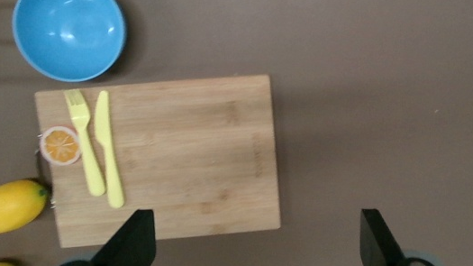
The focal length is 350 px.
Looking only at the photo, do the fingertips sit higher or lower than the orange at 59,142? Lower
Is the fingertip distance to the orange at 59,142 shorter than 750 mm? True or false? True
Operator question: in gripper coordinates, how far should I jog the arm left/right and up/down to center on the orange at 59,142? 302 mm to the left, then 47 mm down
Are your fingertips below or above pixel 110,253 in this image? Above
